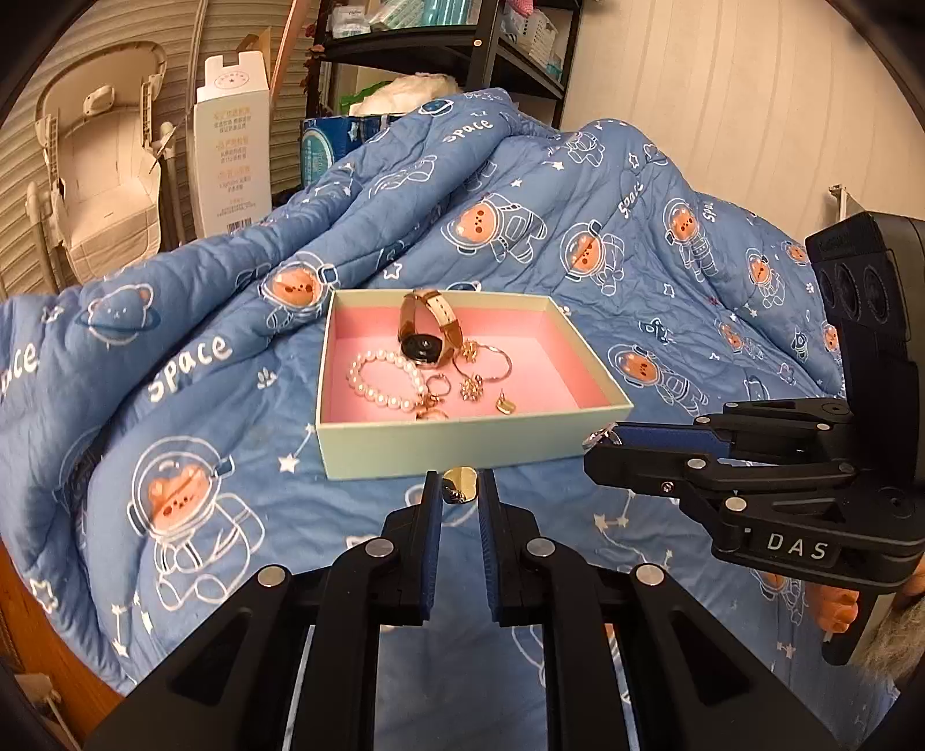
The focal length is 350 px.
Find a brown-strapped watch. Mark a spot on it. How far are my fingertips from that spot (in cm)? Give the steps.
Where the fingertips would meet: at (461, 481), depth ≈ 13.1 cm
Brown-strapped watch: at (432, 350), depth ≈ 29.3 cm
Ahead = object depth − fingertip depth = 29.3 − 13.1 = 16.2 cm
Right of the fingertips ≈ -2.4 cm
Down from the fingertips ≈ -6.6 cm
Total distance = √(ahead² + right² + down²) = √(16.2² + (-2.4)² + (-6.6)²) = 17.7 cm
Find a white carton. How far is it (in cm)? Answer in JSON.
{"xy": [229, 155], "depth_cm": 33.5}
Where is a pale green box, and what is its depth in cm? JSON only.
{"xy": [354, 449], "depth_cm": 18.3}
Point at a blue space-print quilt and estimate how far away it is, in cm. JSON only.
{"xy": [162, 468], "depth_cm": 15.1}
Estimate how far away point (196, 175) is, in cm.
32.0
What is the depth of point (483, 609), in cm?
15.6
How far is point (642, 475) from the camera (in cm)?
11.7
